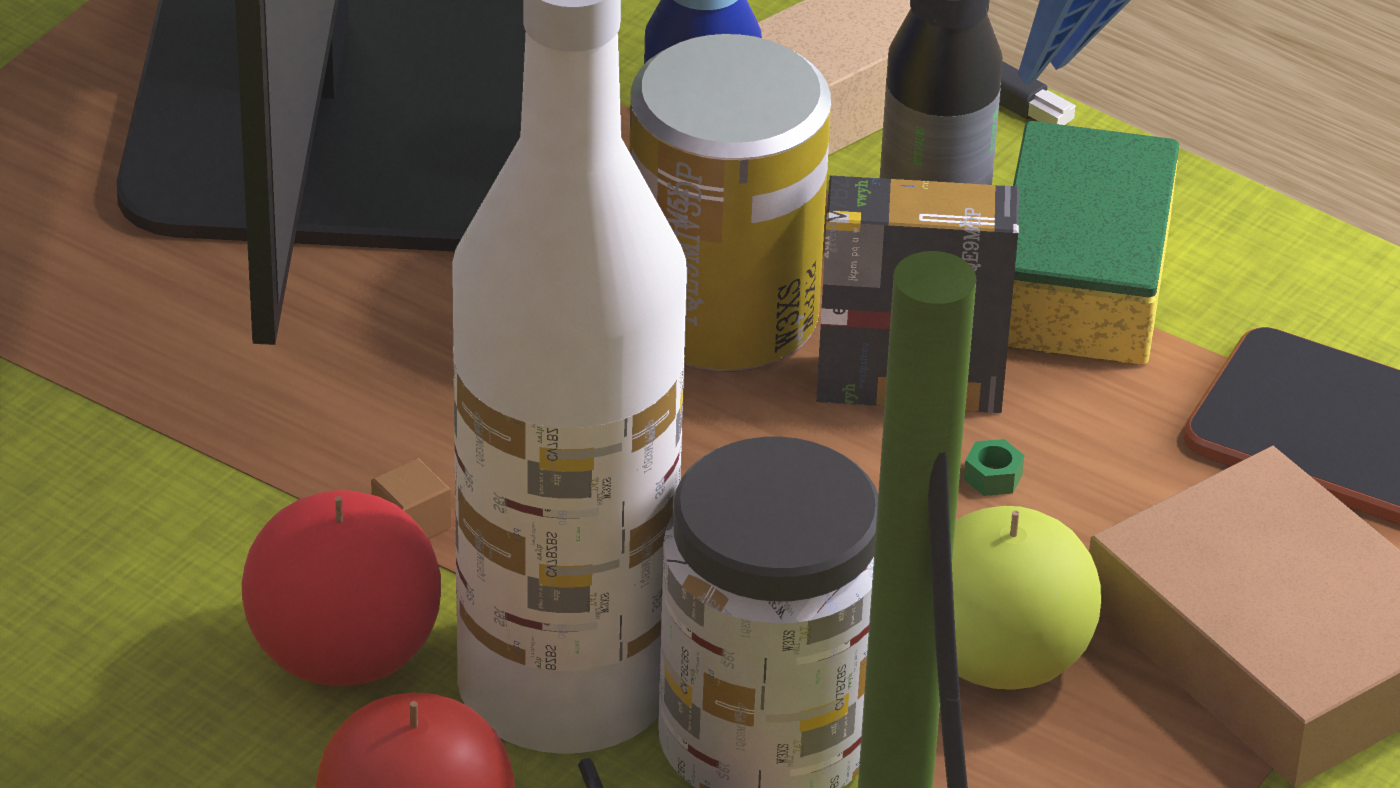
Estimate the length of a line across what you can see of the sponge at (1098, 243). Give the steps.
Real span ~ 5.6 cm
Edges: (1018, 234), (1164, 252)
Span in the image = sqrt((1164 - 1018)**2 + (252 - 234)**2) = 147 px
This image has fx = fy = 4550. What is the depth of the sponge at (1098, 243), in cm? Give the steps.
Depth = focal length * real span / span in the image = 4550 * 5.6 / 147 = 173.3 cm
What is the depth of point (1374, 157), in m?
2.88
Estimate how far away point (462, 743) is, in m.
1.49
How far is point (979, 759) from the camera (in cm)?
157.3
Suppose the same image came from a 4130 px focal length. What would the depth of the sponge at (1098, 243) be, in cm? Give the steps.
Depth = focal length * real span / span in the image = 4130 * 5.6 / 147 = 157.3 cm
